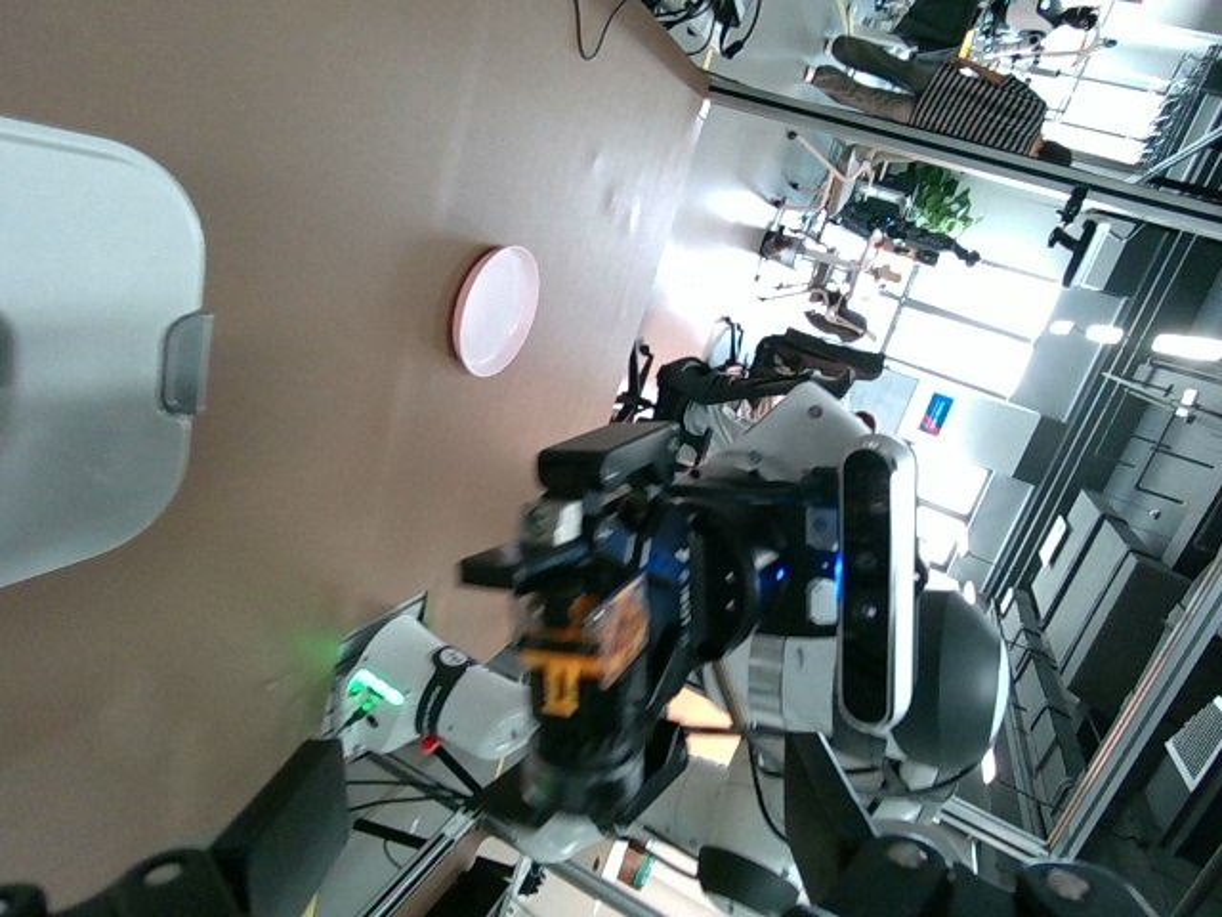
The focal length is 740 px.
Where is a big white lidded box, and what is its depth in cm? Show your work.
Position in the image: (79, 356)
Edge pixels: (106, 140), (106, 551)
Span in the image = 551 - 140 = 411 px
Physical span ≈ 22.9 cm
Distance from the camera = focal length · physical span / span in the image = 740 · 22.9 / 411 = 41.2 cm
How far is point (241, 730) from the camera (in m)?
0.875
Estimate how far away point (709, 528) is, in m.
0.284
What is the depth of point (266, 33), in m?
0.574
